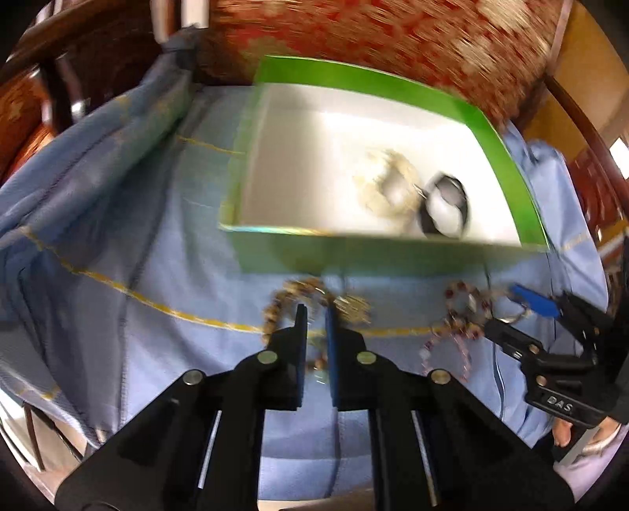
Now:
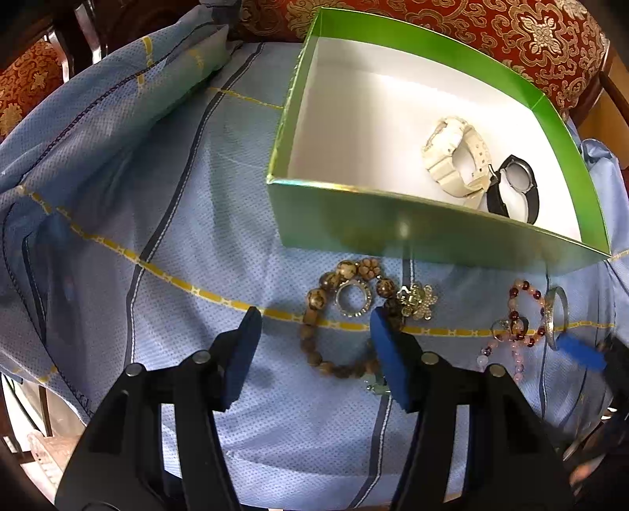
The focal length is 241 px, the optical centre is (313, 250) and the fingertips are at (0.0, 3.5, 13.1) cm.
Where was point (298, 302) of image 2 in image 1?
[258, 317]
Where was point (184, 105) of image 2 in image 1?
[152, 153]
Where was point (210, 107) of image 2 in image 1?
[175, 155]
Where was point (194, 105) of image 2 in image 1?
[161, 152]
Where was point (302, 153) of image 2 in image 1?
[254, 194]
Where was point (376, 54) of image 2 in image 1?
[318, 93]
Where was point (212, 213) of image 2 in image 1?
[182, 249]
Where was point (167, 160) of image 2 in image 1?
[141, 204]
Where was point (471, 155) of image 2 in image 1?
[404, 178]
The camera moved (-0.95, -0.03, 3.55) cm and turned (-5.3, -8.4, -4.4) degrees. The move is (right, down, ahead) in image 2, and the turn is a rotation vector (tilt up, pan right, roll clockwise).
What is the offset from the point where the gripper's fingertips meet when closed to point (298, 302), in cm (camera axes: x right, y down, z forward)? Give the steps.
Same point in image 1: (258, 317)
Lens distortion: too large to triangulate
Depth by eye: about 13.2 cm
Right of the camera = (x - centre x) * depth / focal length = (298 - 313) * 13.2 / 241 = -0.8 cm
Down from the camera = (y - centre y) * depth / focal length = (302 - 250) * 13.2 / 241 = 2.8 cm
From the fingertips = (right, down, depth) - fingertips = (-0.8, 2.8, 13.2) - (0.0, 3.5, 13.1) = (-0.8, -0.7, 0.1) cm
If I closed now, would that point be between the fingertips? yes
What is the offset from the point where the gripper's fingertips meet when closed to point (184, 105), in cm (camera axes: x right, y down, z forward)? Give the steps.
Same point in image 1: (152, 153)
Lens distortion: too large to triangulate
Depth by eye: about 16.0 cm
Right of the camera: about -11.3 cm
Down from the camera: about -12.6 cm
From the fingertips = (right, down, depth) - fingertips = (-11.3, -12.6, 16.0) - (0.0, 3.5, 13.1) = (-11.3, -16.1, 2.9) cm
If I closed now, would that point be between the fingertips? no
